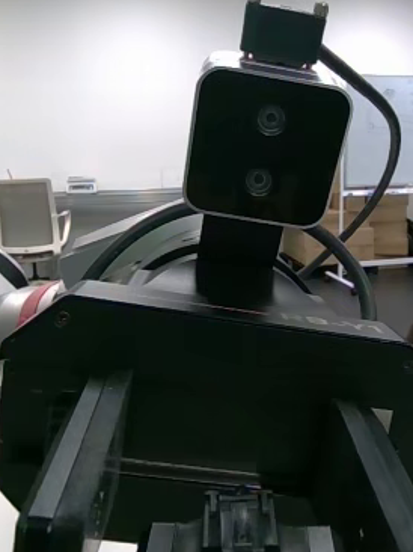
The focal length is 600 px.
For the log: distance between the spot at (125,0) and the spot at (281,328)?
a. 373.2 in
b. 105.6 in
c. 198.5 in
c
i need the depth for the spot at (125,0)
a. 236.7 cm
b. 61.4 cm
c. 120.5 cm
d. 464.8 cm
d
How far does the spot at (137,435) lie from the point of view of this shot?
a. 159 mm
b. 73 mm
a
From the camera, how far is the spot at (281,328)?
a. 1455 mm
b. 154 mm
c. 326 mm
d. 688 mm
b
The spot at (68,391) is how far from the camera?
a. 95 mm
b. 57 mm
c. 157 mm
c
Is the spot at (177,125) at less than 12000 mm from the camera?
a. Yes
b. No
a
